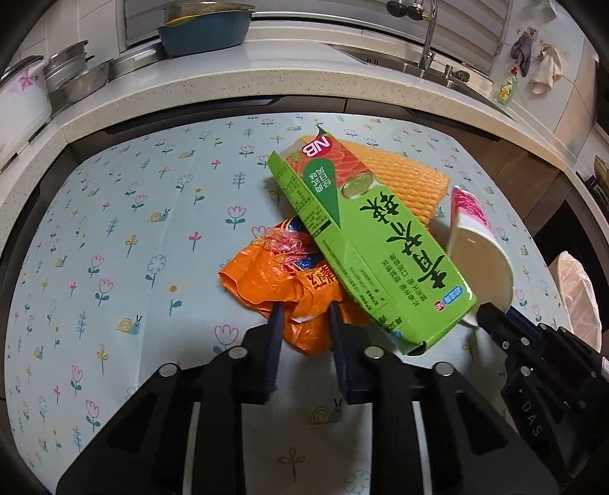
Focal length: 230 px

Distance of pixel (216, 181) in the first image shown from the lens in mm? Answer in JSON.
{"result_mm": 203}
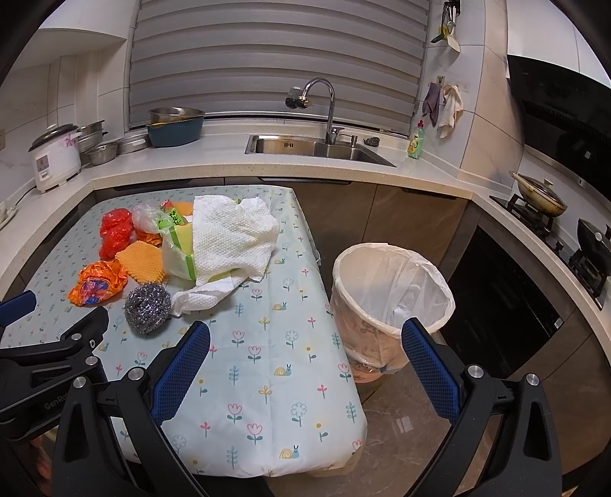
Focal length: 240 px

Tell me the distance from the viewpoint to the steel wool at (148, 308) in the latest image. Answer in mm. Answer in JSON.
{"result_mm": 243}
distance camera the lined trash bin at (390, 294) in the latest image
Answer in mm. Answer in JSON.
{"result_mm": 567}
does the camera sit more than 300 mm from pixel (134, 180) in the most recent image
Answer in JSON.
{"result": true}
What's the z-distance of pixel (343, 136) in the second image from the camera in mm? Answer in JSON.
{"result_mm": 1103}
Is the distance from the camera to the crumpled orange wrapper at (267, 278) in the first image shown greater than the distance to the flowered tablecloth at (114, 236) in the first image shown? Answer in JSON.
{"result": false}
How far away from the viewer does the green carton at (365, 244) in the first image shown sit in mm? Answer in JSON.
{"result_mm": 123}
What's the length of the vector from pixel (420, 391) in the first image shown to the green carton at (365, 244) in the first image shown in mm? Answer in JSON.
{"result_mm": 80}
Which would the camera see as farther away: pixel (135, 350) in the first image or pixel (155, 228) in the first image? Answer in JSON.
{"result": "pixel (155, 228) in the first image"}
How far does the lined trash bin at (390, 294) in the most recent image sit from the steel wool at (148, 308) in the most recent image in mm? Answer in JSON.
{"result_mm": 521}
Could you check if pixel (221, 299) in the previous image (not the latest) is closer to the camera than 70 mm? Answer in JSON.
{"result": false}
